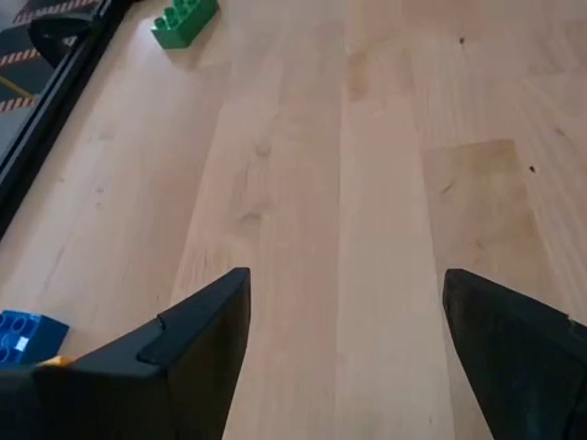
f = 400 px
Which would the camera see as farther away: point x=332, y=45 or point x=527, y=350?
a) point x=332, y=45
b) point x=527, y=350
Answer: a
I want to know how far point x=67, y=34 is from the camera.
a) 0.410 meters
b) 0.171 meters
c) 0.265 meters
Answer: a
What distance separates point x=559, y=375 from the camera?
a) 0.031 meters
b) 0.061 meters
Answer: b
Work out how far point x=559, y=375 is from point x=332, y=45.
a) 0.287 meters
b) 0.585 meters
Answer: a
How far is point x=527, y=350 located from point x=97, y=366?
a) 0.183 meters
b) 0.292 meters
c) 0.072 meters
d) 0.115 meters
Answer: c
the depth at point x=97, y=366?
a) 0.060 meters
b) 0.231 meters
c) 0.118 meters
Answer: a
